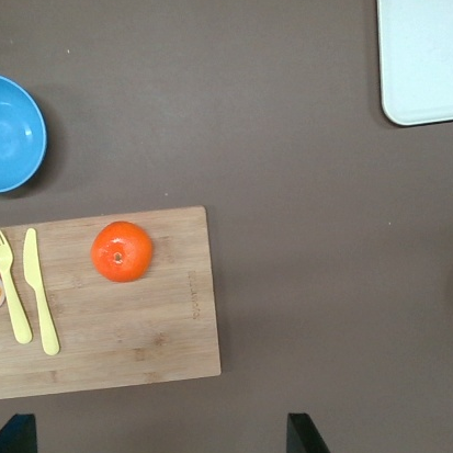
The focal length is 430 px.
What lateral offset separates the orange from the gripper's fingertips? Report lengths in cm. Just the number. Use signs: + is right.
-7.1
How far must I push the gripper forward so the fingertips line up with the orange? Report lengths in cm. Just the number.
34.6
